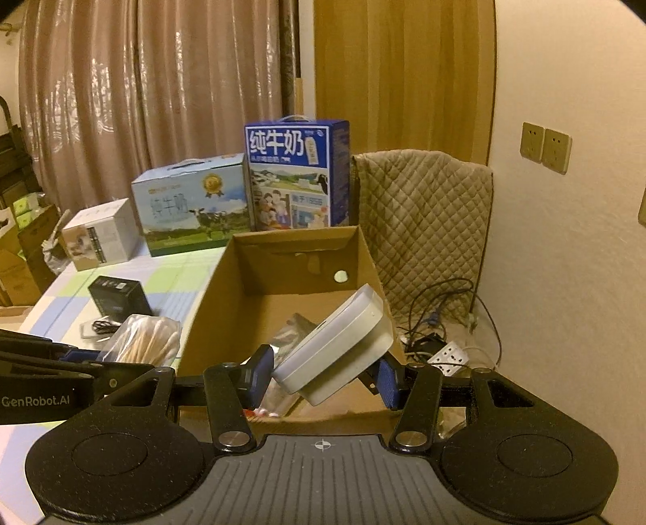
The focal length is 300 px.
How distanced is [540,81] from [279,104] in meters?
1.178

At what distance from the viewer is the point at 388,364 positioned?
0.372 ft

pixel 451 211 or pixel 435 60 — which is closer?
pixel 435 60

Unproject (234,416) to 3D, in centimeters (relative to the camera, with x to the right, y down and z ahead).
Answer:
(-2.2, 3.4, 6.7)

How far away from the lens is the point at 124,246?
2.184ft

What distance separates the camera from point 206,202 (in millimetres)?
648

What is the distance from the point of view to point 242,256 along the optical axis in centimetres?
50.7

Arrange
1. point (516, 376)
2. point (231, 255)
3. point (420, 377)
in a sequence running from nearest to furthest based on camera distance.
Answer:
point (420, 377) < point (231, 255) < point (516, 376)

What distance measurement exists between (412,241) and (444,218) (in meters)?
0.113

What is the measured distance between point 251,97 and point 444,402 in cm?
159.5

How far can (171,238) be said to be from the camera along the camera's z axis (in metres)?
0.678

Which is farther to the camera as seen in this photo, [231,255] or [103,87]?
[103,87]

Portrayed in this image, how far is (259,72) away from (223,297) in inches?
52.30

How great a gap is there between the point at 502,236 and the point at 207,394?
0.884 m

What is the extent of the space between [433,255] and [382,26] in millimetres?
644

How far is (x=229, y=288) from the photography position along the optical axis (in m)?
0.453

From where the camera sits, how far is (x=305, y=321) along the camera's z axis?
43.0 cm

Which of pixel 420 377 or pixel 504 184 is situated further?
pixel 504 184

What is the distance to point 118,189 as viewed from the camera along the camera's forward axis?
4.770 feet

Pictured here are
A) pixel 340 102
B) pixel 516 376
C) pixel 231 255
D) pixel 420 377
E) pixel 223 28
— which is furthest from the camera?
pixel 223 28

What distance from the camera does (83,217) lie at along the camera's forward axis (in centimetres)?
62.3

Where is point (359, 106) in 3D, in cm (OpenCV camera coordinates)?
(9.1, -43.1, 65.7)

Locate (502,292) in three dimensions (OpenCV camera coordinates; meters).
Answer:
(0.527, 0.036, 0.780)
